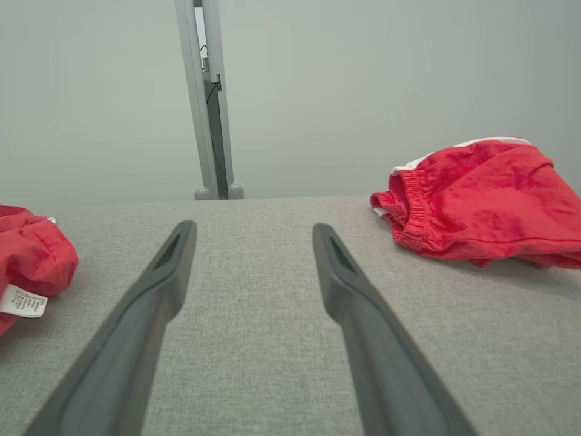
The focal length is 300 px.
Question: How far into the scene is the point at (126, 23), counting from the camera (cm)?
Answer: 54.2

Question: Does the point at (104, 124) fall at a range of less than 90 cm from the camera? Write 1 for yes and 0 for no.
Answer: 1

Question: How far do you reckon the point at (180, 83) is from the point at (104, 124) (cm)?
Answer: 20.5

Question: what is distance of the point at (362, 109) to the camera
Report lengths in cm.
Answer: 69.0

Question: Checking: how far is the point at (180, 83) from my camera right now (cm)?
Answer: 61.0

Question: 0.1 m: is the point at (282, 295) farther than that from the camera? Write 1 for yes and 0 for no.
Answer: 1

